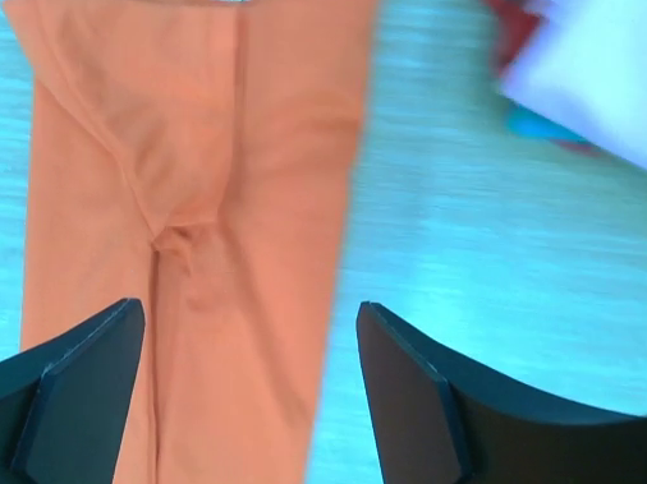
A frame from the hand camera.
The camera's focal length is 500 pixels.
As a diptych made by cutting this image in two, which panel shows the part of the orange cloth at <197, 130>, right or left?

left

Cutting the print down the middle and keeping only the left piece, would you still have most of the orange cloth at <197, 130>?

yes

